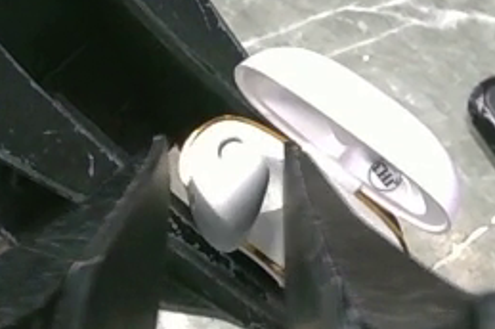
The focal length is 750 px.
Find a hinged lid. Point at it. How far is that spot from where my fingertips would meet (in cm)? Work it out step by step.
Where the fingertips would meet: at (222, 167), depth ≈ 14.9 cm
Hinged lid: at (364, 140), depth ≈ 15.5 cm
Ahead = object depth − fingertip depth = 15.5 − 14.9 = 0.6 cm
Right of the fingertips ≈ 2.9 cm
Down from the fingertips ≈ -0.5 cm
Total distance = √(ahead² + right² + down²) = √(0.6² + 2.9² + (-0.5)²) = 3.0 cm
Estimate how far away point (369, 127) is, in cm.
15.2
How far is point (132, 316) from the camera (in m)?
0.104
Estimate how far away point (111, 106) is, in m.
0.196
